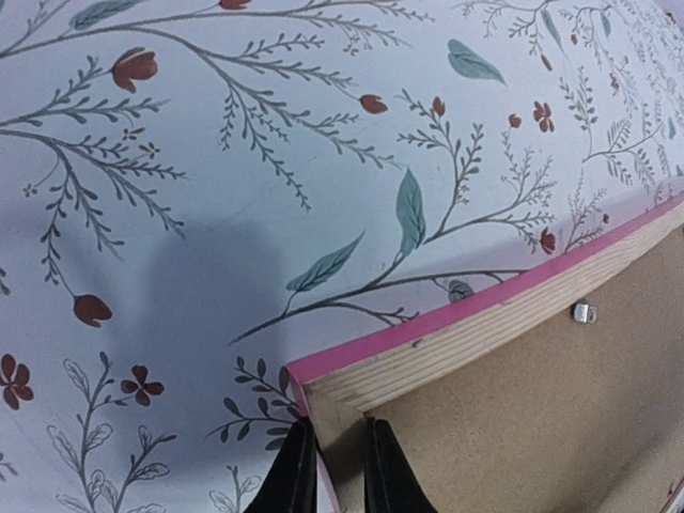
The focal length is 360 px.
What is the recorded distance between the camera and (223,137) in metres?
0.101

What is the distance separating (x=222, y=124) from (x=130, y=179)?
3.2cm

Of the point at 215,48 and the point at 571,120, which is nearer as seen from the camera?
the point at 215,48

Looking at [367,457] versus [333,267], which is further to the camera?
[333,267]

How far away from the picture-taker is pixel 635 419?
156mm

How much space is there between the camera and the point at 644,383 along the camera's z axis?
15.9 centimetres

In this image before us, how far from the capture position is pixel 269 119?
0.348 ft

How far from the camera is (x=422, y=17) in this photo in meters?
0.128

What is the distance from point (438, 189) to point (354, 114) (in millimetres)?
40

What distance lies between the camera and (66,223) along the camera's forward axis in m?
0.085

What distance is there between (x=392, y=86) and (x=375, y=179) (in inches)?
1.44

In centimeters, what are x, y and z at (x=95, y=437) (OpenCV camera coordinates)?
(-7.4, 5.7, 8.4)

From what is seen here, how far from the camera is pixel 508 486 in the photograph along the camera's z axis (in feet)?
0.389

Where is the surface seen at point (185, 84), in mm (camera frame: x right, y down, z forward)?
(-47, -51, 98)

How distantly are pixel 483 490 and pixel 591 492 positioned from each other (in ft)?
0.336

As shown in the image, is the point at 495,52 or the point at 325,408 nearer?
the point at 325,408

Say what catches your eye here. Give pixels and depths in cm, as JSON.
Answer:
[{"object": "clip", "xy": [583, 313], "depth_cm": 13.1}]

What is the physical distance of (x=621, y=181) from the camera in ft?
0.566
